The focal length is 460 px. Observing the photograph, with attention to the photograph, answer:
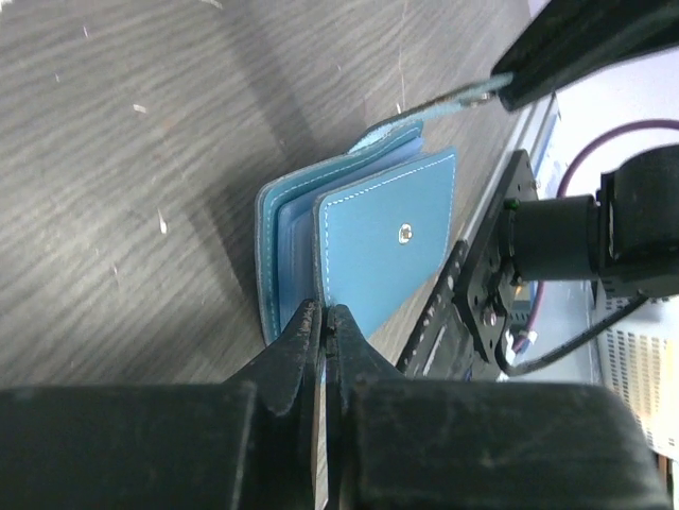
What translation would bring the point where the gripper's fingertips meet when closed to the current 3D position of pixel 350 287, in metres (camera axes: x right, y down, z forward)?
(0.010, -0.008, 0.001)

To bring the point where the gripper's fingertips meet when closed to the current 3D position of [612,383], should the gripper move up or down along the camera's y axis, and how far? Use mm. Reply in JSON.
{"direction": "down", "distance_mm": 182}

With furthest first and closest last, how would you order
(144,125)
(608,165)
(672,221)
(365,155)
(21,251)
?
(608,165) → (672,221) → (365,155) → (144,125) → (21,251)

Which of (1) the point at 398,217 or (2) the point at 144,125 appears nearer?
(2) the point at 144,125

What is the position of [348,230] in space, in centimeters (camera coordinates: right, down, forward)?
(0.3, -0.8, 14.2)

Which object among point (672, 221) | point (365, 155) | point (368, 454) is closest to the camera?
point (368, 454)

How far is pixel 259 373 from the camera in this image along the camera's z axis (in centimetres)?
8.7

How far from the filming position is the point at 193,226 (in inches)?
5.44

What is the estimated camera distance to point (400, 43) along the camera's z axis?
0.25 m

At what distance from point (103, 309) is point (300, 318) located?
5.1 centimetres

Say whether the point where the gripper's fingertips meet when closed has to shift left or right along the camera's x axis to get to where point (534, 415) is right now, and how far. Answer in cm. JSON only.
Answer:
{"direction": "right", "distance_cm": 2.0}

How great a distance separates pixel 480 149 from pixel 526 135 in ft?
0.45

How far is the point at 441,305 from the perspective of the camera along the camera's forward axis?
0.907 feet

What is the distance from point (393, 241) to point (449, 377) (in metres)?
0.15

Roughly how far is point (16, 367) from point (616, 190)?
1.098ft

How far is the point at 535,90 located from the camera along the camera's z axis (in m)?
0.12

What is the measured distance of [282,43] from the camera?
6.86 inches

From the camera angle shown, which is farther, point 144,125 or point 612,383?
point 612,383

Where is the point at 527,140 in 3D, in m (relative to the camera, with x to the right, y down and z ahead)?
(0.186, -0.113, 0.457)

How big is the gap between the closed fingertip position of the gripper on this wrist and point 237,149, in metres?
0.06

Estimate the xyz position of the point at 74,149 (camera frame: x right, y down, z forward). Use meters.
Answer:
(-0.065, -0.026, 0.111)

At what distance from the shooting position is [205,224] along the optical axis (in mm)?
142

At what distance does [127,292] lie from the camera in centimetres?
12.0

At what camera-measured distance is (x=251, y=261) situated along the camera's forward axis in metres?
0.16

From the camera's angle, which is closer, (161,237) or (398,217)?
(161,237)

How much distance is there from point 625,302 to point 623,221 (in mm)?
57

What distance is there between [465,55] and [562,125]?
335mm
